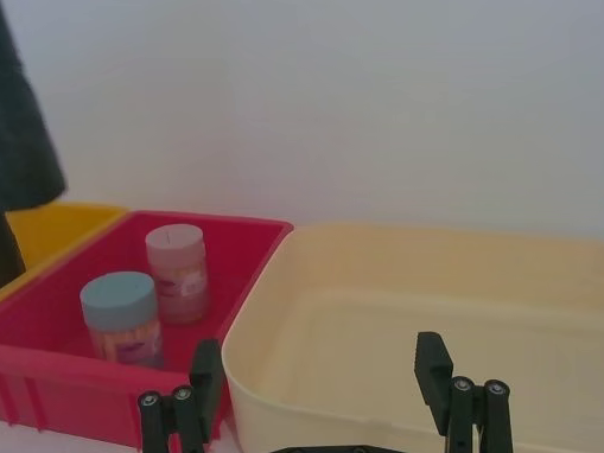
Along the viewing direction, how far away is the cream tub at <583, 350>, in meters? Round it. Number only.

0.39

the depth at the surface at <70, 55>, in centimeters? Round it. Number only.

54

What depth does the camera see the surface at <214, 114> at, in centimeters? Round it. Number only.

53

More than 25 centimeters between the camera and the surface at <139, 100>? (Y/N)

Y

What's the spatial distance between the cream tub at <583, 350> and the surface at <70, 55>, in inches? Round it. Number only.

24

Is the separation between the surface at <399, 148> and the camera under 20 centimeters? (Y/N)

N

